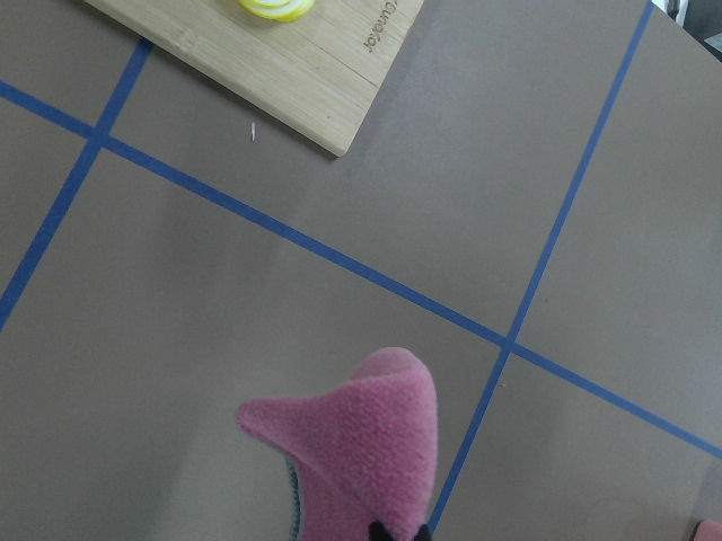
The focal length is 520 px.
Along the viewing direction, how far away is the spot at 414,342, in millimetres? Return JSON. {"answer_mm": 472}
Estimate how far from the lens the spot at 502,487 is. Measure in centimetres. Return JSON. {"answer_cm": 50.9}
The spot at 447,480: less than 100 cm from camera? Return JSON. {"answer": true}
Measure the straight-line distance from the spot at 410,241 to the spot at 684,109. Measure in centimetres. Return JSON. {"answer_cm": 36.5}
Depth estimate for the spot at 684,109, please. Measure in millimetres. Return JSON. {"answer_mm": 577}
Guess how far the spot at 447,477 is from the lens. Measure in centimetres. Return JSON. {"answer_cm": 48.8}
